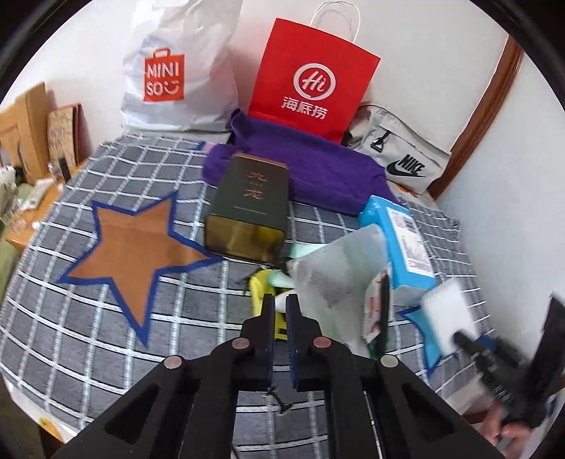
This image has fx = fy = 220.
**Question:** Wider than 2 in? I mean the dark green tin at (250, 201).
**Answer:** yes

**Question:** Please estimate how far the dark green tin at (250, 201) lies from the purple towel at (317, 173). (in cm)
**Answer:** ~22.9 cm

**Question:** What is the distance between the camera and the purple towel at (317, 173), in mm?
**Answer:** ~393 mm

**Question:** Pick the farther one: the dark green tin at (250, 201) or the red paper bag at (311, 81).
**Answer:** the red paper bag

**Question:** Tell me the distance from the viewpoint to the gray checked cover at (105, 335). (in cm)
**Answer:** ~14.1 cm

